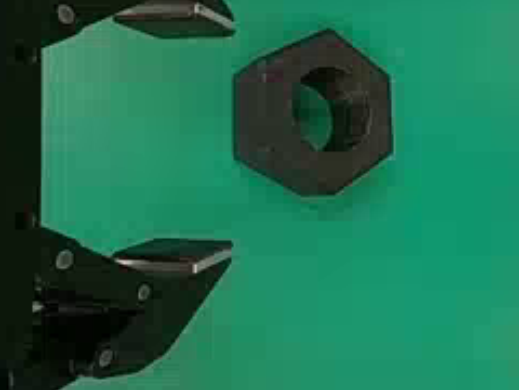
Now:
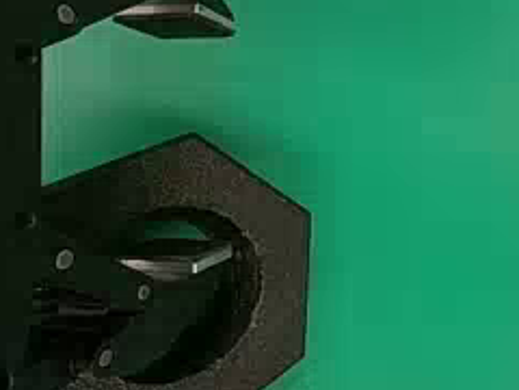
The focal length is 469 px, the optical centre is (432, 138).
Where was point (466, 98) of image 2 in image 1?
[470, 16]
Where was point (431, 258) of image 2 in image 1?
[452, 123]
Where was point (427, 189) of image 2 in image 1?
[447, 78]
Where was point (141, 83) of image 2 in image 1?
[276, 7]
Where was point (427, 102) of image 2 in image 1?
[444, 19]
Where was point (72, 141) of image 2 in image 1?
[247, 41]
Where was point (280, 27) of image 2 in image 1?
out of view
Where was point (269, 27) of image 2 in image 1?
out of view
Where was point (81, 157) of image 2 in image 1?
[252, 50]
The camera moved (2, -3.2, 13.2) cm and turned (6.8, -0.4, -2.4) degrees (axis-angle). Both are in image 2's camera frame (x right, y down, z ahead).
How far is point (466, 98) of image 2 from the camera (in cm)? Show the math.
Match in image 1: (470, 16)
Lens distortion: small
Without the rotation = (470, 16) rotated by (-6.8, 0.4, 2.4) degrees = (476, 76)
Parallax in y = 76 - 98 = -22 px
Pixels from centre = 76 - 138 = -62 px
Depth = (focal length · move down - pixels from centre · move ahead) / parallax = (469 · (-3.2) - (-62) · 13.2) / (-22) = (-1500.8 - (-818.4)) / (-22) = -682.4 / (-22) = 31.0 cm
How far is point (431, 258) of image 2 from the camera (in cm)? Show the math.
Match in image 1: (452, 123)
Lens distortion: small
Without the rotation = (452, 123) rotated by (-6.8, 0.4, 2.4) degrees = (455, 180)
Parallax in y = 180 - 258 = -78 px
Pixels from centre = 180 - 138 = 42 px
Depth = (focal length · move down - pixels from centre · move ahead) / parallax = (469 · (-3.2) - 42 · 13.2) / (-78) = (-1500.8 - 554.4) / (-78) = -2055.2 / (-78) = 26.3 cm
